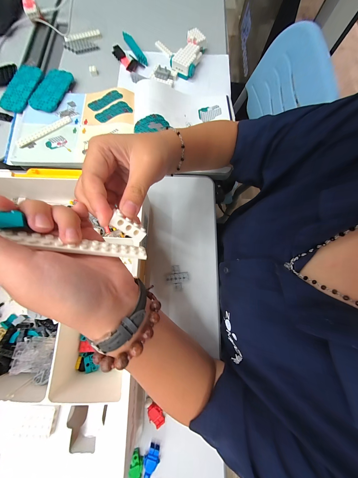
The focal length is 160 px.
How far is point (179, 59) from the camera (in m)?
0.396
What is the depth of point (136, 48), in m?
0.418
